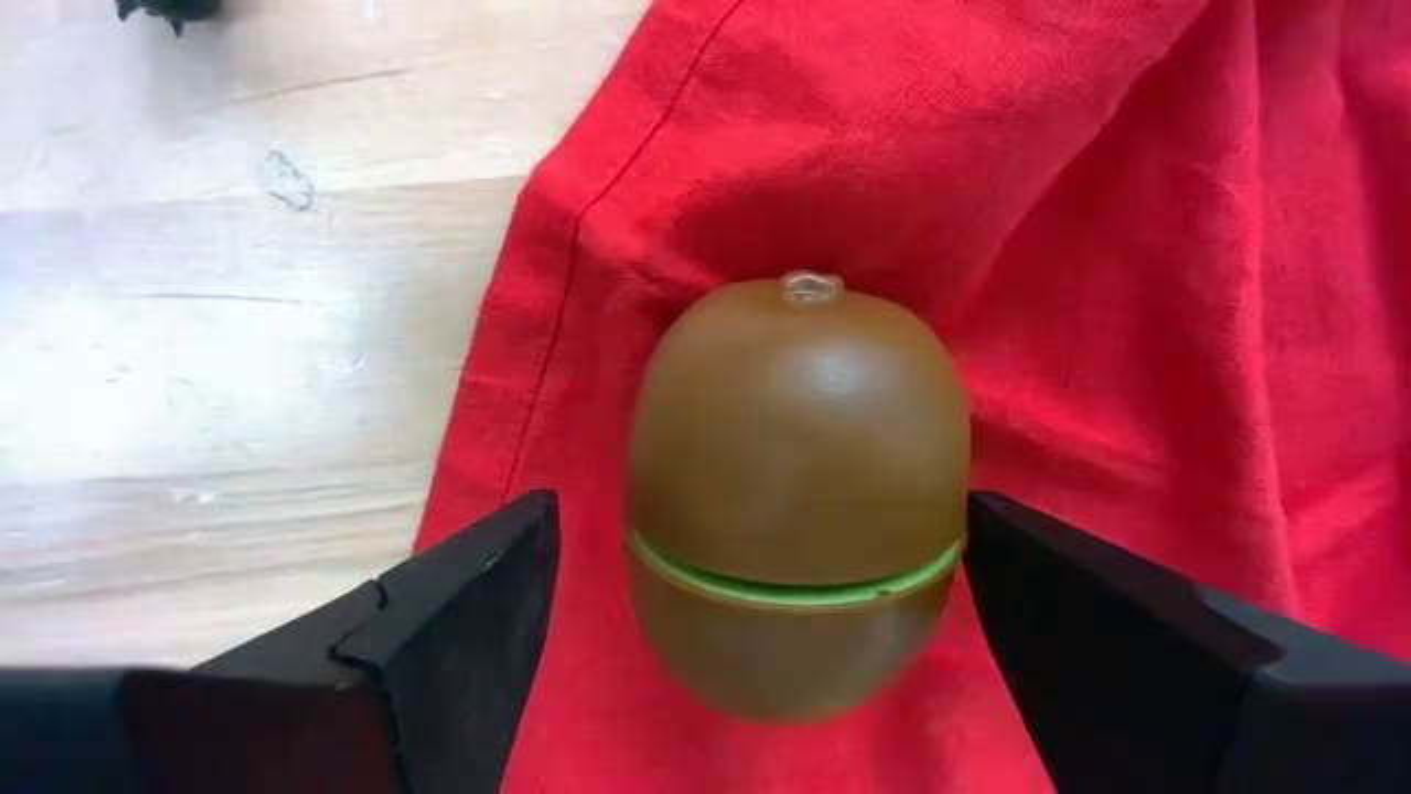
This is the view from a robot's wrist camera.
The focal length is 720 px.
- Which way, left or right, should you tell someone standing behind the camera and facing the same way to turn so the red cloth at (x=1099, y=175) is straight ahead? Return JSON.
- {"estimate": "right"}
- Would someone who claims the red cloth at (x=1099, y=175) lies left of the image centre be mistaken? Return JSON.
- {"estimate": "yes"}
